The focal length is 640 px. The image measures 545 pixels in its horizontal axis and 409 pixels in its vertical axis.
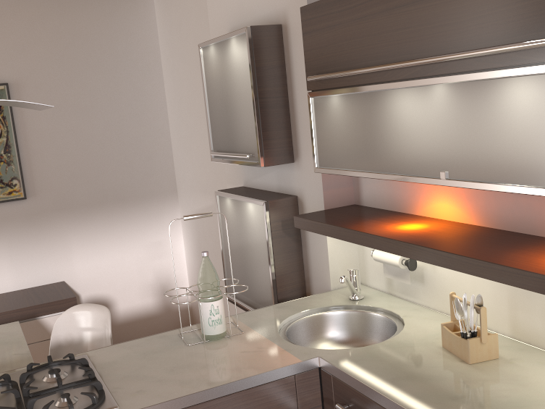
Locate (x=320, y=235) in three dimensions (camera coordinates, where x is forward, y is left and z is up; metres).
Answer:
(2.76, -0.21, -0.13)

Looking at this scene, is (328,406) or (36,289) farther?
(36,289)

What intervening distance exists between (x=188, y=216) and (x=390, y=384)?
91 centimetres

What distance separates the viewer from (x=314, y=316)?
8.26ft

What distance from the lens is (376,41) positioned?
1.94 metres

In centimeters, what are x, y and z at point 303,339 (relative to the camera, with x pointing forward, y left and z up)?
(248, -12, -52)

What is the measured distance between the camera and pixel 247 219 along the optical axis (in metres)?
3.03

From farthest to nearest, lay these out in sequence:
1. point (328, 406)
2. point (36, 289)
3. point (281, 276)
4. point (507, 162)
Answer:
point (36, 289)
point (281, 276)
point (328, 406)
point (507, 162)

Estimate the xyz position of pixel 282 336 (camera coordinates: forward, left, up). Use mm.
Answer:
(2306, -36, -477)

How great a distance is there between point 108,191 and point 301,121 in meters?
2.38

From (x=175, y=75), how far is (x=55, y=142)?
0.98 metres

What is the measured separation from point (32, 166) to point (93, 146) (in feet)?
1.48

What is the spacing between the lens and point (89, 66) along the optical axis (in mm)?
4562

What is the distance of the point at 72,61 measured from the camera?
4505 millimetres

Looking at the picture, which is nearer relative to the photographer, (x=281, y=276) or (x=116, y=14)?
(x=281, y=276)

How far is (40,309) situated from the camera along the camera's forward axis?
13.3 ft

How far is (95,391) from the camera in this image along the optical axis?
1.93 meters

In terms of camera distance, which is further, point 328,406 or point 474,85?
point 328,406

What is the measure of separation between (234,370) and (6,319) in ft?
8.16

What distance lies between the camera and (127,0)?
4.64 meters

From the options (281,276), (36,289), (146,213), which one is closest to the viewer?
(281,276)

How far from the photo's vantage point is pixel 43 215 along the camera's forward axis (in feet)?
14.8

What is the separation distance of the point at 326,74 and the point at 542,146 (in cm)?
86
